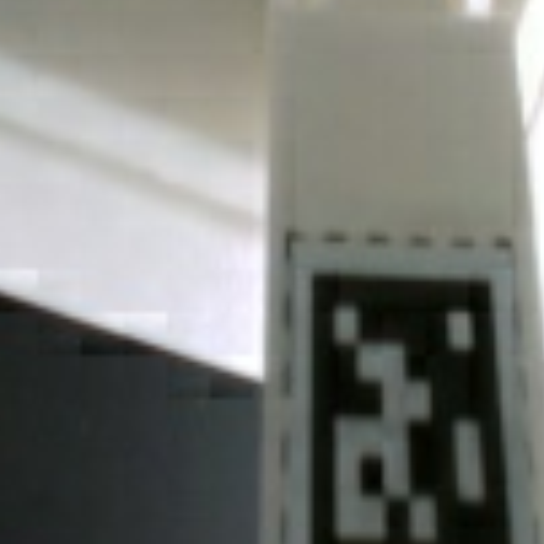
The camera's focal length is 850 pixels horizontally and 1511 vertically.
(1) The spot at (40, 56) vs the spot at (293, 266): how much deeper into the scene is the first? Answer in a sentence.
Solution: In this image, the spot at (40, 56) is behind the spot at (293, 266) by roughly 3.8cm.
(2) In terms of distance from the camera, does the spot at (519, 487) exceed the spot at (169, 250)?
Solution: nope
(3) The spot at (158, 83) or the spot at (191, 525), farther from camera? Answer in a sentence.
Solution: Of the spot at (158, 83) and the spot at (191, 525), the one sitting further away is the spot at (191, 525).
